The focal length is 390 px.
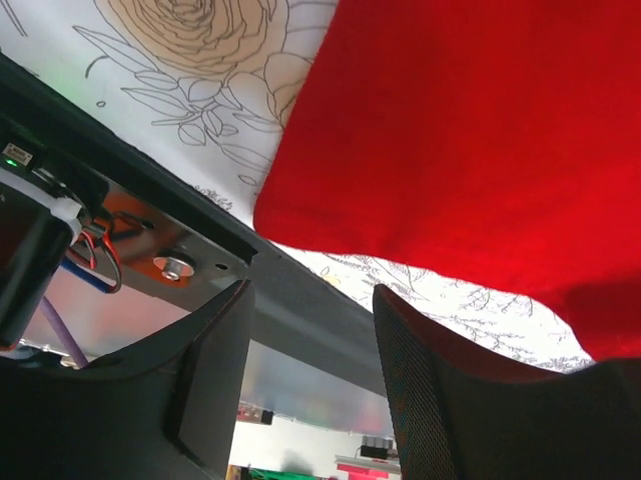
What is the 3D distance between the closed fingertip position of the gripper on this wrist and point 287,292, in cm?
7.1

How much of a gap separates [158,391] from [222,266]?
0.130 m

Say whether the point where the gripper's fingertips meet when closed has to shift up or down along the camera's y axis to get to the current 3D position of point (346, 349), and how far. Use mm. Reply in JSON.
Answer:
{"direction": "down", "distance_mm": 63}

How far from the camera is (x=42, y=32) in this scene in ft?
0.304

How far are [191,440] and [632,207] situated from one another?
13.1cm

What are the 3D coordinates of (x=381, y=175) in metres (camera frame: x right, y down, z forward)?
(0.020, -0.020, 0.116)

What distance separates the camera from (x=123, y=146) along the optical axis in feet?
0.420

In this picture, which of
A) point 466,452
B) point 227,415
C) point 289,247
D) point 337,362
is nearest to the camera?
point 466,452

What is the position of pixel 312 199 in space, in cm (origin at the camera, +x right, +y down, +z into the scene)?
(0.0, -1.5, 13.1)

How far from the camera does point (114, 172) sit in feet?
0.461

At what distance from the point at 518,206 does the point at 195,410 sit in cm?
10.5

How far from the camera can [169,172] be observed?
0.139 metres

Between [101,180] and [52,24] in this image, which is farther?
[101,180]

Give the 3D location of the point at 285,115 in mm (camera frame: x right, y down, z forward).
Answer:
(-7, -34, 105)

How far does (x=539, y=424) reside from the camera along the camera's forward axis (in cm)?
4.4

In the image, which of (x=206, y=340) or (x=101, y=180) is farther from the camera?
(x=101, y=180)

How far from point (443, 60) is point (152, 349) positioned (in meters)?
0.087

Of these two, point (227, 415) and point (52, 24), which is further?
point (227, 415)

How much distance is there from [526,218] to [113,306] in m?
0.290

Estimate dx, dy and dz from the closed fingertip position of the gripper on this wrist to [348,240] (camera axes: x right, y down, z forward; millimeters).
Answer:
(15, -19, -3)

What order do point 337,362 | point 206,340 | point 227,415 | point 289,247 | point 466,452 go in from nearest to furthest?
point 466,452 < point 206,340 < point 227,415 < point 289,247 < point 337,362

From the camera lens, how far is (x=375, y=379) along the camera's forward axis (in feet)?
1.226

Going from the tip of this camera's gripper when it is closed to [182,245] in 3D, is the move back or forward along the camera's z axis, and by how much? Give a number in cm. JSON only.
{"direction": "forward", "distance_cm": 2.8}

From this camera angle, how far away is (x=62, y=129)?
0.128m

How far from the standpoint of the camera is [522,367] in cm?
7.1

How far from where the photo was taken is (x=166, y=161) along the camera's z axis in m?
0.130

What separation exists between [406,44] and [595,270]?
0.378ft
